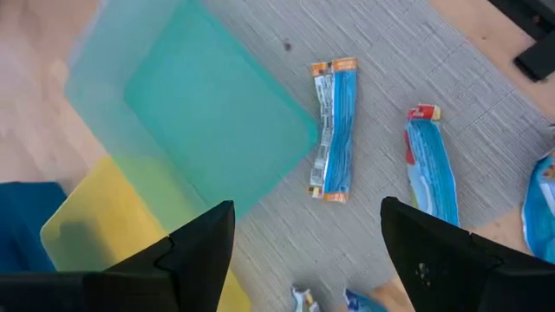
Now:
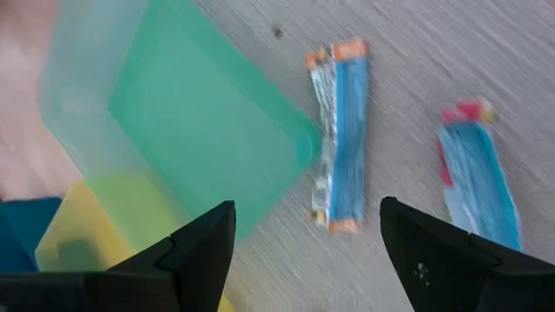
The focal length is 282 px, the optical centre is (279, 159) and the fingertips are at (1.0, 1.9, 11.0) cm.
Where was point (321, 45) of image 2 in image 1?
[322, 59]
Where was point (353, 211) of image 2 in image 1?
[342, 186]
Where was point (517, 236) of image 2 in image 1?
[454, 196]
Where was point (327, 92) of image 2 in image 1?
[326, 94]
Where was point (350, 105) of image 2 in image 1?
[343, 105]
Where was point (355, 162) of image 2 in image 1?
[345, 148]
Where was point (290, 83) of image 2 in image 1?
[297, 86]
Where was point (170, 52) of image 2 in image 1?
[191, 52]
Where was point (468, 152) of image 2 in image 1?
[425, 141]
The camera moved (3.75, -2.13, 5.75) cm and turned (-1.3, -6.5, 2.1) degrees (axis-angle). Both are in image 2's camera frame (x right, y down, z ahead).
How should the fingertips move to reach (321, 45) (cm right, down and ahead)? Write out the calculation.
Match in image 1: (322, 59)
Lens distortion: small
Corrected for the turn = (322, 59) rotated by (1.3, 6.5, -2.1) degrees = (352, 47)
Disparity in x = 352 − 321 = 31 px
Pixels from centre = 352 − 279 = 73 px
Depth = (focal length × move right − pixels from centre × move ahead) / disparity = (282 × 3.75 − 73 × 5.75) / 31 = (1057.5 − 419.75) / 31 = 637.75 / 31 = 20.6 cm
Right of the camera = (x − centre x) × depth / focal length = (321 − 279) × 20.6 / 282 = 3.1 cm
Down from the camera = (y − centre y) × depth / focal length = (45 − 159) × 20.6 / 282 = -8.3 cm
From the fingertips = (right, down, depth) − fingertips = (3.1, -8.3, 20.6) − (1.0, 1.9, 11.0) = (2.1, -10.2, 9.6) cm
Between the fingers? no
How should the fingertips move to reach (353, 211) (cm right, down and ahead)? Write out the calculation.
Match in image 1: (342, 186)
Lens distortion: small
Corrected for the turn = (342, 186) rotated by (1.3, 6.5, -2.1) degrees = (377, 177)
Disparity in y = 177 − 211 = -34 px
Pixels from centre = 177 − 159 = 18 px
Depth = (focal length × move down − pixels from centre × move ahead) / disparity = (282 × (-2.13) − 18 × 5.75) / (-34) = (-600.66 − 103.5) / (-34) = -704.16 / (-34) = 20.7 cm
Right of the camera = (x − centre x) × depth / focal length = (353 − 279) × 20.7 / 282 = 5.4 cm
Down from the camera = (y − centre y) × depth / focal length = (211 − 159) × 20.7 / 282 = 3.8 cm
From the fingertips = (right, down, depth) − fingertips = (5.4, 3.8, 20.7) − (1.0, 1.9, 11.0) = (4.4, 1.9, 9.7) cm
Between the fingers? no
